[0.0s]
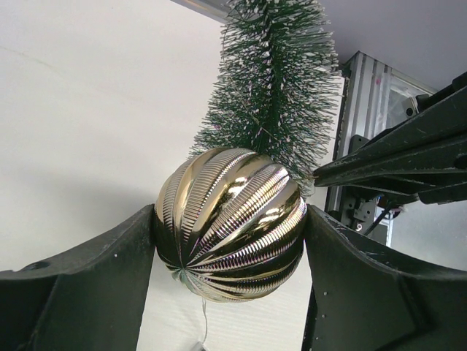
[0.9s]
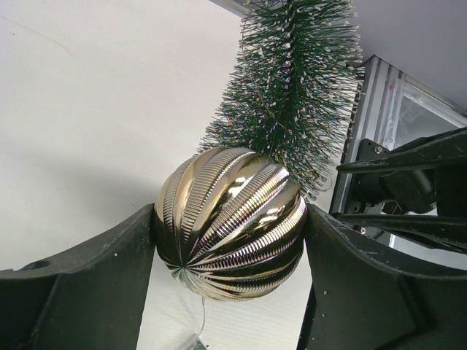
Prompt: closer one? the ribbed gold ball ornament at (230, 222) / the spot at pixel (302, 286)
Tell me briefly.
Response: That would be the ribbed gold ball ornament at (230, 222).

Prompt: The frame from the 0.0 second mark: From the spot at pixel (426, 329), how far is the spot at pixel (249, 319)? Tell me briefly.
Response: approx 423 millimeters

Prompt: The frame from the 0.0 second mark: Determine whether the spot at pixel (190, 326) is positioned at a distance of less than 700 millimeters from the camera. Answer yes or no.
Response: Yes

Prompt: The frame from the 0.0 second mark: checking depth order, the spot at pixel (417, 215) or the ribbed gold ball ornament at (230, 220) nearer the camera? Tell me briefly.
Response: I'd say the ribbed gold ball ornament at (230, 220).

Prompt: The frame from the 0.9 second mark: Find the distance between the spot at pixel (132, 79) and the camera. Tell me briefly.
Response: I'd estimate 463 millimeters.

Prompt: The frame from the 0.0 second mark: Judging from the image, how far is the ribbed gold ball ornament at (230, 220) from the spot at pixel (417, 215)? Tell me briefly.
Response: Around 600 millimeters.

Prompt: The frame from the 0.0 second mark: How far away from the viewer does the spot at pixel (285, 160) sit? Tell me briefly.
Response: 185 millimeters or so.

